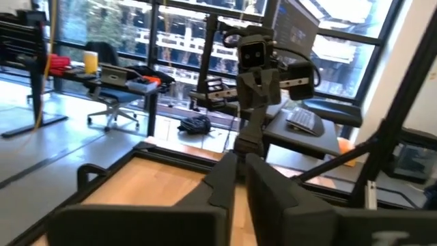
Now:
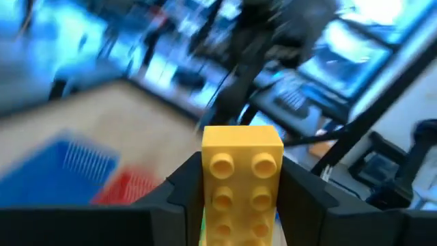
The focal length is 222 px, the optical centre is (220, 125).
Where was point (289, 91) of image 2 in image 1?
[297, 112]
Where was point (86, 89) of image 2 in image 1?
[108, 174]
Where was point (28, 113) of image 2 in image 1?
hidden
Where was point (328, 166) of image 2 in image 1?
[370, 182]
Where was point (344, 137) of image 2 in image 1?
[375, 146]
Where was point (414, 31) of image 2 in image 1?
[391, 21]
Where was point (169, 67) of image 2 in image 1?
[173, 121]
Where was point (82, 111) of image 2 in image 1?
[109, 197]
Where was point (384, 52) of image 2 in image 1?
[371, 47]
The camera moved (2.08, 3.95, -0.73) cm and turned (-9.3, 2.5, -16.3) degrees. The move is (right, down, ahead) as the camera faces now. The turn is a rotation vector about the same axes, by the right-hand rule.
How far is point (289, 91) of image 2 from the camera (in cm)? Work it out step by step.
Same point in image 1: (297, 112)
Lens distortion: small
Corrected for the turn = (297, 112) rotated by (9.3, -2.5, 16.3) degrees = (293, 97)
Shift in y = 97 - 91 = 6 px, too small to triangulate
Estimated depth: about 131.6 cm
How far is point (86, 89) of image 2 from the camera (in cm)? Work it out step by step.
Same point in image 1: (108, 174)
Lens distortion: small
Corrected for the turn = (108, 174) rotated by (9.3, -2.5, 16.3) degrees = (93, 103)
Shift in y = 103 - 89 = 14 px
Pixels from centre = 103 - 125 = -22 px
Depth = (focal length * move down - pixels from centre * move ahead) / shift = (222 * 3.95 - (-22) * (-0.73)) / 14 = (876.9 - 16.06) / 14 = 860.84 / 14 = 61.5 cm
